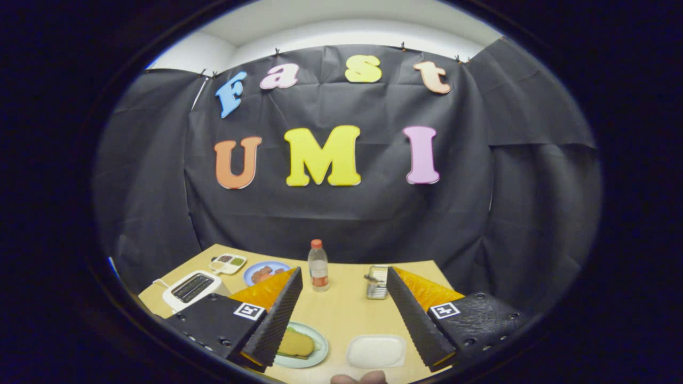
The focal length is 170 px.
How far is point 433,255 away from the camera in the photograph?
0.809 metres

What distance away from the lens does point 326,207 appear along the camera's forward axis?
2.659 ft

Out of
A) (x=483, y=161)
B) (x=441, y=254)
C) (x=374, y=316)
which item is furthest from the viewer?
(x=441, y=254)

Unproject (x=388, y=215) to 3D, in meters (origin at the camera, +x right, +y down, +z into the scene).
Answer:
(0.199, 0.113, 0.794)

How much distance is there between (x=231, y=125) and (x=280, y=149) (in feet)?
1.323

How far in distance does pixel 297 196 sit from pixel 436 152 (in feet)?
2.323

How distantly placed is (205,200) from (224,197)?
0.156m

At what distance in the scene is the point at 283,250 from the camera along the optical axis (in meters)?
0.848

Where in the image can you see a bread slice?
(294,343)

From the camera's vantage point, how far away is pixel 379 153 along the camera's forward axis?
75.3cm

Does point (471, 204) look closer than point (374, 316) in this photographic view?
No

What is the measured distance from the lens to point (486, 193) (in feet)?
2.203

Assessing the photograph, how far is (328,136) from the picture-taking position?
0.757 m

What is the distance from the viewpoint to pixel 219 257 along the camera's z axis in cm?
61.3

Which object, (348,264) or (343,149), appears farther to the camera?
(343,149)

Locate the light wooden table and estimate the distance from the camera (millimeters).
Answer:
(341, 309), 411 millimeters

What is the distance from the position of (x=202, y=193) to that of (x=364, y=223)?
3.179 feet

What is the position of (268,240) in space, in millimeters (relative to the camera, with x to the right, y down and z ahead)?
(-430, 291, 841)

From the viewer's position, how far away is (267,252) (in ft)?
2.786
